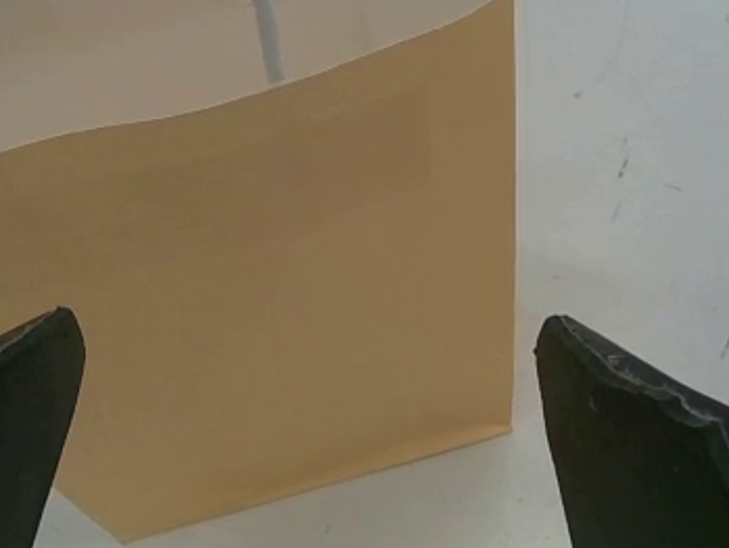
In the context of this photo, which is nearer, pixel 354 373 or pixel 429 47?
pixel 429 47

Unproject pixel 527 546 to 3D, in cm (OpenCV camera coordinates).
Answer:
(7.7, 12.9, 39.5)

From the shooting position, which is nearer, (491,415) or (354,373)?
(354,373)

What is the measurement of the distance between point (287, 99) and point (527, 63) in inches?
16.07

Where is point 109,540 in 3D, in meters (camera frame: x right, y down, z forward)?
(-0.132, 0.137, 0.423)

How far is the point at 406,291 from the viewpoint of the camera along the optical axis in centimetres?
29.9

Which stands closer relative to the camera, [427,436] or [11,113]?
[11,113]

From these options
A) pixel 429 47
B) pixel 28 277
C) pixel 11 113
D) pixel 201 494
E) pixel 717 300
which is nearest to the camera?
pixel 429 47

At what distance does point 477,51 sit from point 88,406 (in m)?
0.193

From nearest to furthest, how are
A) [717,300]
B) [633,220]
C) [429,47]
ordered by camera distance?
[429,47] < [717,300] < [633,220]

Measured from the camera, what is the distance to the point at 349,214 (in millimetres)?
255

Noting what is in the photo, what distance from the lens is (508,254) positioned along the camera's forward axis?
0.305 metres

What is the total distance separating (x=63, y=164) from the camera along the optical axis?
209mm

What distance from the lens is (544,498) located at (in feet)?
1.336

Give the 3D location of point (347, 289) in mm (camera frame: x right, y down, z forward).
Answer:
(-6, 5, 285)

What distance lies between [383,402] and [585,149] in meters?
0.253

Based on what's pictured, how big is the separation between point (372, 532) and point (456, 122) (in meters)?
0.242

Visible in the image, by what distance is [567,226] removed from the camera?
1.630 ft

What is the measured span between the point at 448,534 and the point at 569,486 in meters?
0.284

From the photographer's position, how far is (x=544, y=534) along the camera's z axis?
15.65 inches

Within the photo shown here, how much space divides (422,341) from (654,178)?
253mm

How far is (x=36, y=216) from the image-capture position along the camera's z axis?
222 millimetres

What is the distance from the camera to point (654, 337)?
0.449 meters
